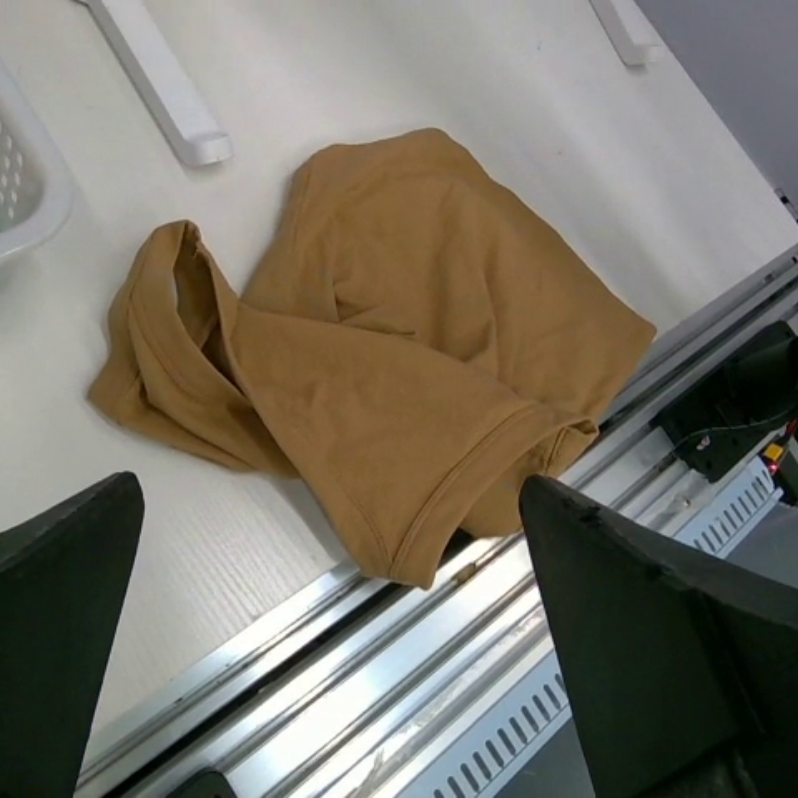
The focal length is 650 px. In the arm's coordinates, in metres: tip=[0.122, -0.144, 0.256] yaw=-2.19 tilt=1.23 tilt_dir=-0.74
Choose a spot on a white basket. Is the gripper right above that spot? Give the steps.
White basket: at (27, 187)
Going straight down, the gripper lands at: (199, 574)
Error right in the picture ≈ -0.111 m
Error up in the picture ≈ 0.178 m
Picture right, in the arm's axes = (cos(yaw), sin(yaw)) = (cos(-2.19), sin(-2.19)) = (-0.580, -0.814)
Picture up, in the arm's axes = (-sin(yaw), cos(yaw)) = (0.814, -0.580)
Move = error right * picture right + error up * picture up = -0.111 * (-0.580, -0.814) + 0.178 * (0.814, -0.580) = (0.209, -0.013) m
Goal = tip + move = (0.122, -0.144) + (0.209, -0.013) = (0.331, -0.157) m
Length of the move = sqrt(0.209^2 + (-0.013)^2) = 0.209 m
Lined up (within 0.02 m)? 0.209 >= 0.02, so no
